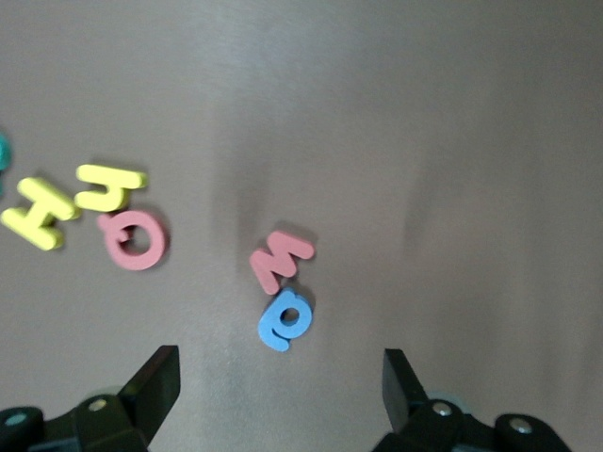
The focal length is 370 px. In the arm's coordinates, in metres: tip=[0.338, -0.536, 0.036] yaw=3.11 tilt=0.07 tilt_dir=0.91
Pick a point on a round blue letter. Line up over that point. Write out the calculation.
Round blue letter: pixel (285, 319)
Where the gripper would land: (288, 333)
Gap right in the image ≈ -0.001 m
Gap up in the image ≈ 0.006 m
Image right, in the arm's axes = (cos(yaw), sin(yaw)) = (cos(3.11), sin(3.11)) = (-1.000, 0.032)
Image up, in the arm's axes = (-sin(yaw), cos(yaw)) = (-0.032, -1.000)
Move = gap right · image right + gap up · image up = -0.001 · (-1.000, 0.032) + 0.006 · (-0.032, -1.000) = (0.001, -0.006) m
Target = tip + move = (0.338, -0.536) + (0.001, -0.006) = (0.339, -0.542) m
Length of the move = √(0.001² + (-0.006)²) = 0.006 m
Lined up to begin with (within 0.02 m)? 0.006 < 0.02, so yes
